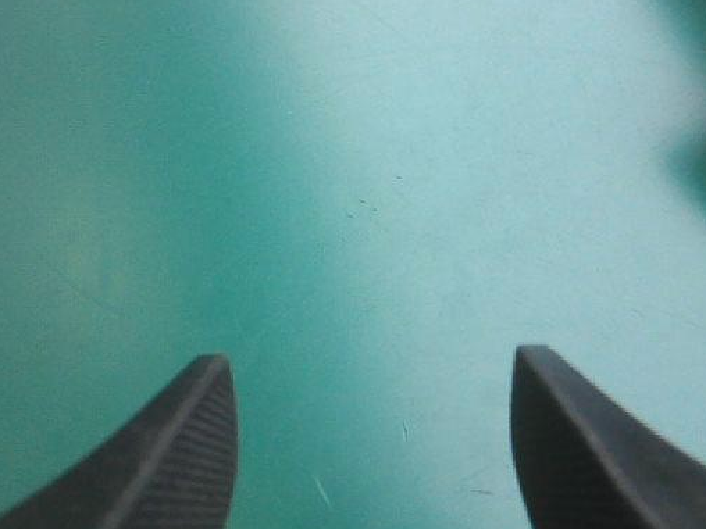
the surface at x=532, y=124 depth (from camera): 45.5 cm
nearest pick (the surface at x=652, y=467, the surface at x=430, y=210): the surface at x=652, y=467
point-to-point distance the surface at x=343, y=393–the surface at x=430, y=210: 12.8 cm
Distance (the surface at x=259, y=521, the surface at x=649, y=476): 33.6 cm
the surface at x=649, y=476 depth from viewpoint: 7.7 cm
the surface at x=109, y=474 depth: 8.3 cm
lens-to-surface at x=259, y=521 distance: 38.2 cm
